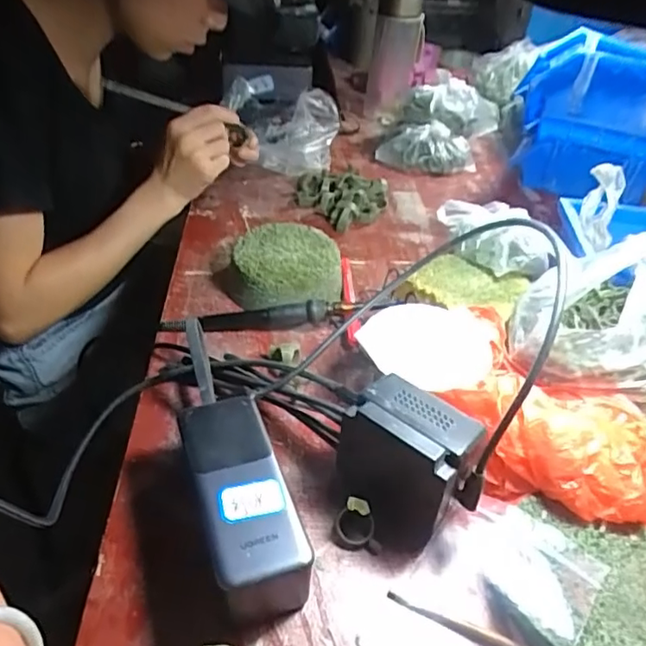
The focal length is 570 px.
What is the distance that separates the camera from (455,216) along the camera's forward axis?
2.060 ft

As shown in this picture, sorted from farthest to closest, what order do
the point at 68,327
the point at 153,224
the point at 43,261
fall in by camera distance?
1. the point at 68,327
2. the point at 153,224
3. the point at 43,261

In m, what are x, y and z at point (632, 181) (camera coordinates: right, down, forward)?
(0.399, -0.182, 0.763)

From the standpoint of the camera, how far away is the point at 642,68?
28.19 inches

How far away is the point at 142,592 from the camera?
1.082 ft

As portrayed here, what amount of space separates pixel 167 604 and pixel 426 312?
0.945 feet

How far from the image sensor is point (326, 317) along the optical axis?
51.3cm

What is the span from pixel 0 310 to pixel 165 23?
1.049 feet

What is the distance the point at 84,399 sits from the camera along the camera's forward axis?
2.274 ft

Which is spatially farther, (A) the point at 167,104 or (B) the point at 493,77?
(B) the point at 493,77

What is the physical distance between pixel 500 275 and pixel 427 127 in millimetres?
363

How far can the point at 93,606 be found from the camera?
0.321m

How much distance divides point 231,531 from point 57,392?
0.468 meters

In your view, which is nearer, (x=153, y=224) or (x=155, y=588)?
(x=155, y=588)

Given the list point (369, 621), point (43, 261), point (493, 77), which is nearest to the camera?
point (369, 621)

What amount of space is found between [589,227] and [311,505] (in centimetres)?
39.5

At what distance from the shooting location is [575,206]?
597mm

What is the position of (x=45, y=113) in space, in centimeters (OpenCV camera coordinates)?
(-25.0, -18.8, 51.2)

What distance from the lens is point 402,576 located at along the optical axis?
351 mm

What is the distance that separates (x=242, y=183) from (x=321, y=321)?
0.976ft

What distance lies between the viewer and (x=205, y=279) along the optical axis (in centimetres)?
56.7

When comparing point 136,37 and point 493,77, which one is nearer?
point 136,37

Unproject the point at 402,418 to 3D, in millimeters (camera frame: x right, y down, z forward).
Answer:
(49, 59, 356)
